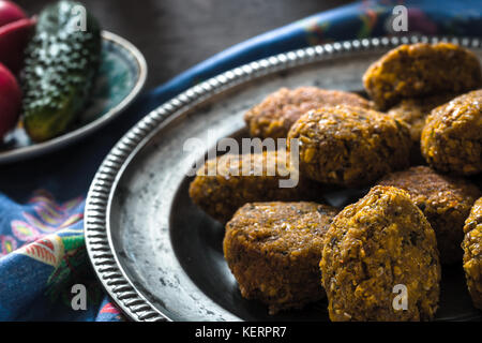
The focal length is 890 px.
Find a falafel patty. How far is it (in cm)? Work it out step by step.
Position in the image: (380, 259)
Edges: (377, 319), (385, 187)
Apparent size = √((385 - 377)² + (319 - 187)²) = 132 px
Actual size ≈ 5.5 cm
Distance = focal length × actual size / apparent size = 890 × 5.5 / 132 = 37.1 cm
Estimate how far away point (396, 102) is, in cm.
48.8
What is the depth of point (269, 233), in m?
0.417
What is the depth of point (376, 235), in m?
0.367
